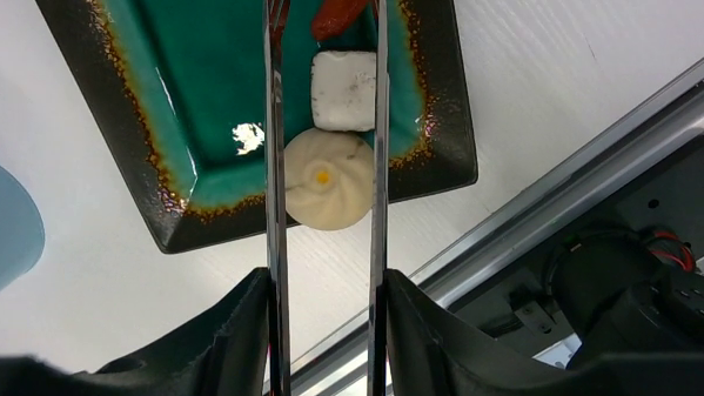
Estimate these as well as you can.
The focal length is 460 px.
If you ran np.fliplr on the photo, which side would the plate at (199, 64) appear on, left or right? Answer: right
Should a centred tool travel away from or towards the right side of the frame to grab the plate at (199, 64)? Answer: away from
